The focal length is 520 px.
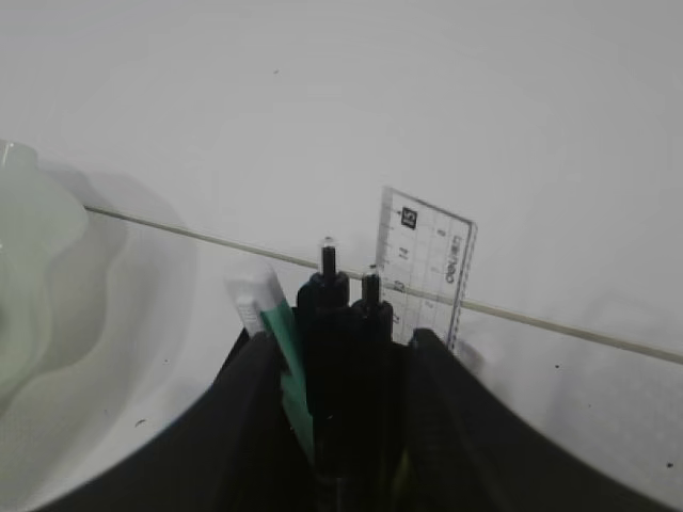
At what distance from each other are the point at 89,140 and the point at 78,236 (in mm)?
142

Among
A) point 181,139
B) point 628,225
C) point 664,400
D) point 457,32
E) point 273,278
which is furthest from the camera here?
point 457,32

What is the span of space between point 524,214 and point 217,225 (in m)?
0.185

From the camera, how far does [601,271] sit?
0.927 ft

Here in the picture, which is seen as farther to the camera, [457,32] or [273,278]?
[457,32]

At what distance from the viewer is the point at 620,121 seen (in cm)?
35.8

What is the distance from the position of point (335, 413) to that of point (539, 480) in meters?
0.099

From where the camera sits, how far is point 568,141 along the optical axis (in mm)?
349

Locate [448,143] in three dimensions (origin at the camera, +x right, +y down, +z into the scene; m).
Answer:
(0.071, -0.062, 0.355)

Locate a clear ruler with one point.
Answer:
[427, 271]

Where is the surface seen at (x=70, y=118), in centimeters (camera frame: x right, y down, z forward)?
(-20.6, -8.8, 39.9)

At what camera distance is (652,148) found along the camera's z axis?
1.112 feet

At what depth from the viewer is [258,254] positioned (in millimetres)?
307

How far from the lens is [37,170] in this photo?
11.40 inches

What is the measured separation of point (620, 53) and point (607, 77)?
3.5 cm

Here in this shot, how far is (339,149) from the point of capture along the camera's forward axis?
0.358 m

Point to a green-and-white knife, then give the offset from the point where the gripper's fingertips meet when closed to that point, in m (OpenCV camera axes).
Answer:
(267, 314), offset (-0.021, -0.003, 0.028)

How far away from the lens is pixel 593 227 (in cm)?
30.1

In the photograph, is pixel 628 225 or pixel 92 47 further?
pixel 92 47
